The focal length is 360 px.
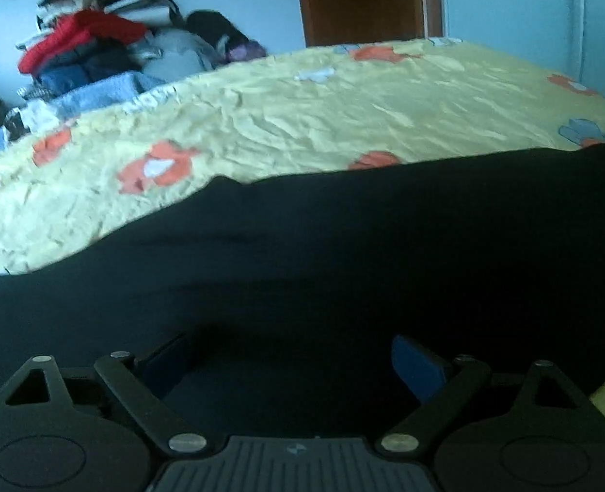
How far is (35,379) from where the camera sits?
0.240 feet

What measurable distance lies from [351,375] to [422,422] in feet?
0.25

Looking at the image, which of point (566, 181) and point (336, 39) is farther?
point (336, 39)

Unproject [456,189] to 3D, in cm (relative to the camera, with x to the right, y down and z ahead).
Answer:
(9.5, -3.5, 20.7)

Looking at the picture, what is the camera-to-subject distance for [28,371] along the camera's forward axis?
7.2 centimetres

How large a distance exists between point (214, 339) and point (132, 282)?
64 millimetres

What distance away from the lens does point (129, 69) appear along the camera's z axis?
1475 mm

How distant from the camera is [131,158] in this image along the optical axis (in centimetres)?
34.6

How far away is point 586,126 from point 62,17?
2.14m

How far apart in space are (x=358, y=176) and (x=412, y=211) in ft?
0.16

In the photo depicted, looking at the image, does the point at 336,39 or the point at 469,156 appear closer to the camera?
the point at 469,156

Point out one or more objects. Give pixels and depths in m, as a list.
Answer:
- black pants (348, 258): 0.184 m

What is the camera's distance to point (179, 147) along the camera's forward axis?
34.3 cm

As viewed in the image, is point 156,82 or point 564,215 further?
point 156,82

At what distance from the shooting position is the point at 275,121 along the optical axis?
35.6 centimetres

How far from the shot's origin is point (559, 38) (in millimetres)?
646

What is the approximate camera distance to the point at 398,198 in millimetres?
209

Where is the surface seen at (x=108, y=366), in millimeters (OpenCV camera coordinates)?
(-54, 33, 86)
